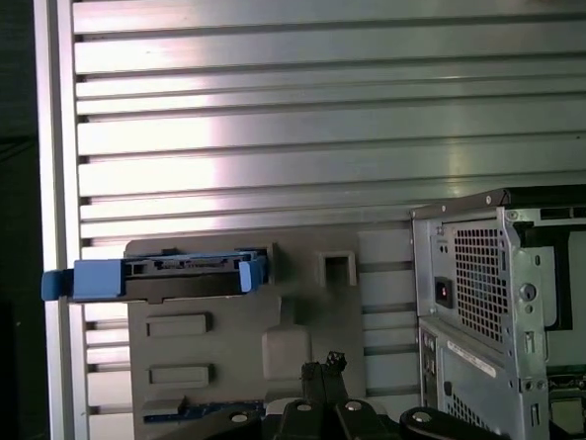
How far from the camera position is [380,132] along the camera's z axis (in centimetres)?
37.6

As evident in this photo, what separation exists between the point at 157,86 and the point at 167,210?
0.119 m

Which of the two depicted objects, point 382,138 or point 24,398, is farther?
point 24,398

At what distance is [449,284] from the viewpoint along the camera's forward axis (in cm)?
31.7

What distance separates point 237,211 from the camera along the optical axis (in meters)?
0.373

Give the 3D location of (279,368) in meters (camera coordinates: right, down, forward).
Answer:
(-0.008, 0.086, 0.225)

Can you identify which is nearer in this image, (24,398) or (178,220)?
(178,220)

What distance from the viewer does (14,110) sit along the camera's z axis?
117.7cm

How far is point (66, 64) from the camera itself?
0.376 metres

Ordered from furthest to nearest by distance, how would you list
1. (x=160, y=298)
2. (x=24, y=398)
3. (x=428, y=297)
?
(x=24, y=398), (x=428, y=297), (x=160, y=298)

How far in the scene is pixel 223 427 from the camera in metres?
0.101

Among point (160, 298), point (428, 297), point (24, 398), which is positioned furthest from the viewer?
point (24, 398)

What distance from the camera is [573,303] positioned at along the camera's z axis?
21.6 centimetres

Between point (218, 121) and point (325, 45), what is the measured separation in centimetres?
12.6

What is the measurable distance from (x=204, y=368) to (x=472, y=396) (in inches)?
8.69

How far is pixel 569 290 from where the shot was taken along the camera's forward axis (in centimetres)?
20.6

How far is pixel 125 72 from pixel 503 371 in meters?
0.395

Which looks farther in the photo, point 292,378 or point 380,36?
point 380,36

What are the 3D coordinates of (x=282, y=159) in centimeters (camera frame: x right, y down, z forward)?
(-1.0, -5.7, 37.5)

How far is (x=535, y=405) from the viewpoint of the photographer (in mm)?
201

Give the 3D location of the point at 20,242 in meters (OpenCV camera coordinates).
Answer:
(-0.806, 0.067, 1.152)

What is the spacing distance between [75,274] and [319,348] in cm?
22.6

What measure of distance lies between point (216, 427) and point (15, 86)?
4.687 ft
